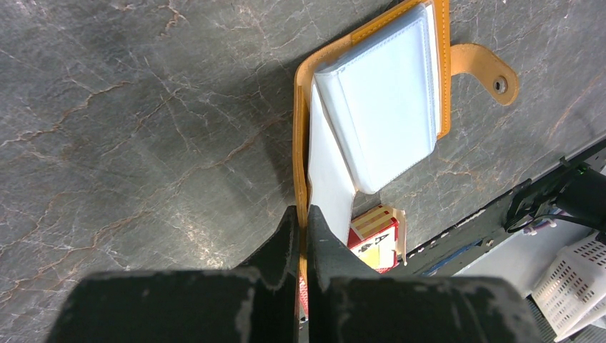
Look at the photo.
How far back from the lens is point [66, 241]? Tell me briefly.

Looking through the camera, point [66, 241] is about 0.141 m away.

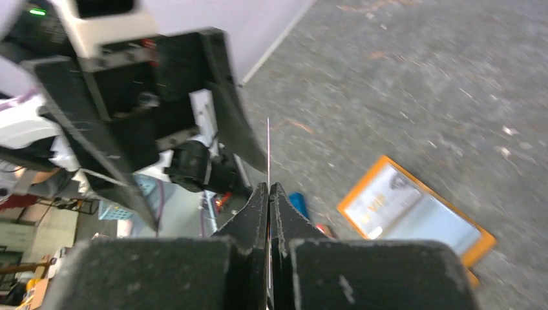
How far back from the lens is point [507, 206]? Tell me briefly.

Looking through the camera, point [507, 206] is about 0.288 m away.

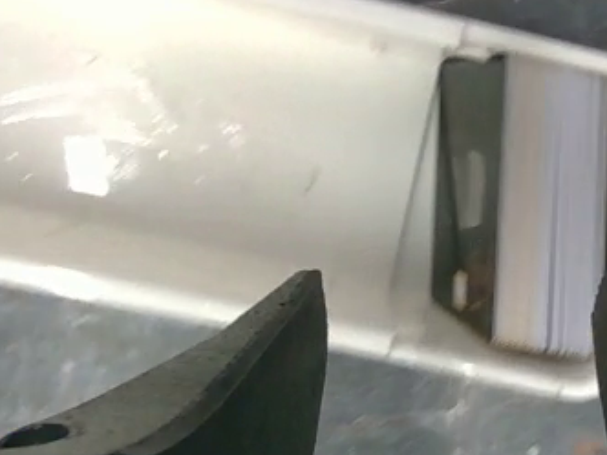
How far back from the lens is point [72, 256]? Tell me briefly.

Looking through the camera, point [72, 256] is about 0.249 m away.

